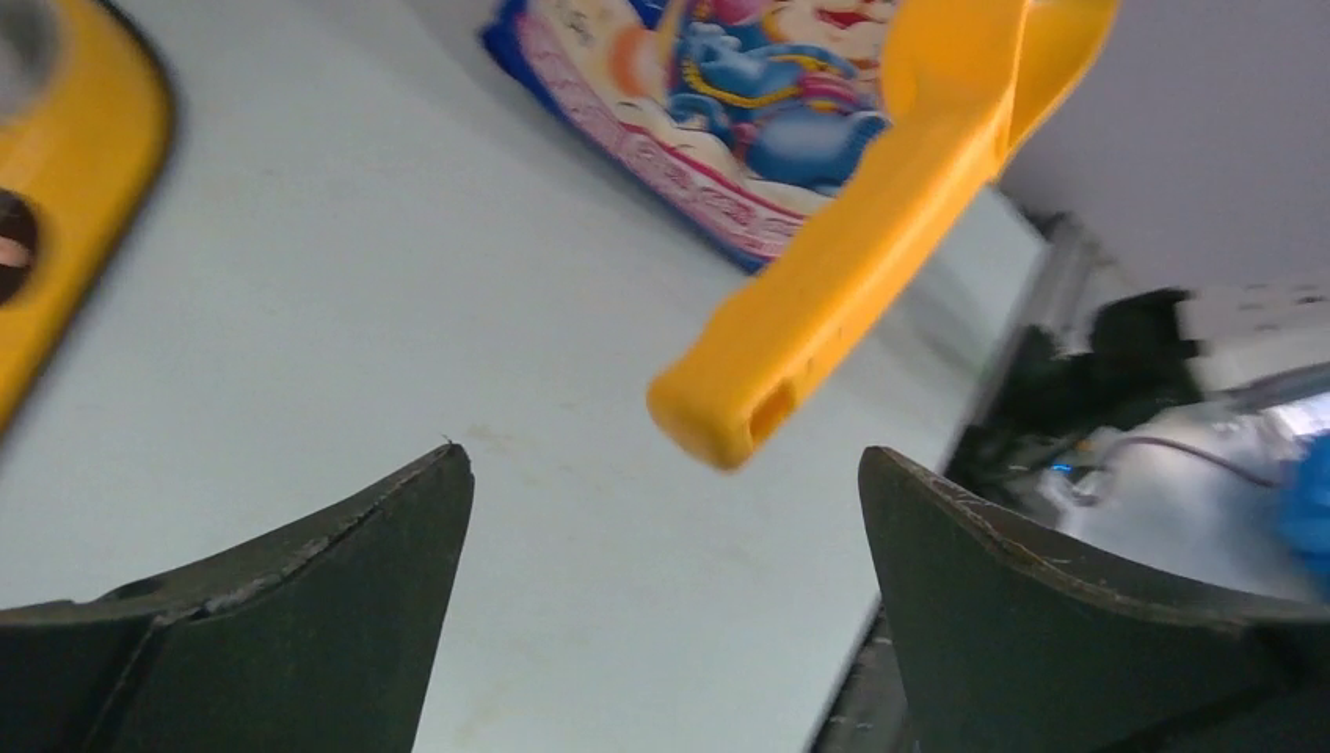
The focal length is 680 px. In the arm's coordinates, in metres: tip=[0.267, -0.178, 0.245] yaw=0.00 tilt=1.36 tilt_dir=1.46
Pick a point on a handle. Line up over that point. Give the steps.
Handle: pixel (788, 328)
Spot straight below the gripper: (658, 457)
Error right in the image ≈ 0.013 m
Error up in the image ≈ 0.019 m
Image right, in the arm's axes = (cos(yaw), sin(yaw)) = (cos(0.00), sin(0.00)) = (1.000, 0.000)
Image up, in the arm's axes = (-sin(yaw), cos(yaw)) = (0.000, 1.000)
Move = error right × image right + error up × image up = 0.013 × (1.000, 0.000) + 0.019 × (0.000, 1.000) = (0.013, 0.019) m
Target = tip + move = (0.267, -0.178) + (0.013, 0.019) = (0.280, -0.159) m
Length of the move = √(0.013² + 0.019²) = 0.023 m
Lined up to begin with (within 0.02 m)? 0.023 ≥ 0.02, so no
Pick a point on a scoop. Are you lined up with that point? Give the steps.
Scoop: pixel (985, 58)
Spot straight below the gripper: (658, 457)
Error right in the image ≈ 0.056 m
Error up in the image ≈ 0.090 m
Image right, in the arm's axes = (cos(yaw), sin(yaw)) = (cos(0.00), sin(0.00)) = (1.000, 0.000)
Image up, in the arm's axes = (-sin(yaw), cos(yaw)) = (0.000, 1.000)
Move = error right × image right + error up × image up = 0.056 × (1.000, 0.000) + 0.090 × (0.000, 1.000) = (0.056, 0.090) m
Target = tip + move = (0.267, -0.178) + (0.056, 0.090) = (0.323, -0.088) m
Length of the move = √(0.056² + 0.090²) = 0.106 m
Lined up (within 0.02 m)? 0.106 ≥ 0.02, so no
